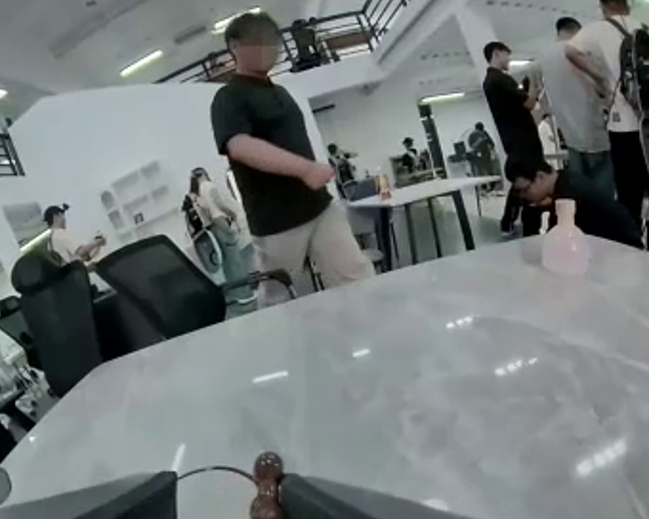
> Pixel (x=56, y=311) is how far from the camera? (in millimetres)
~685 mm
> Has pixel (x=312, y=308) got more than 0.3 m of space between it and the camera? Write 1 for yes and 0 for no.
1
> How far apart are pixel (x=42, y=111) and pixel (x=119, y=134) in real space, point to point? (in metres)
~1.219 m
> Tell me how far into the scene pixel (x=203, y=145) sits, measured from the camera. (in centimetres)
~283.7 cm
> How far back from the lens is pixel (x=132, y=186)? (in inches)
~108.0 in
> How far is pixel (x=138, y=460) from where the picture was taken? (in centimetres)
~19.2 cm
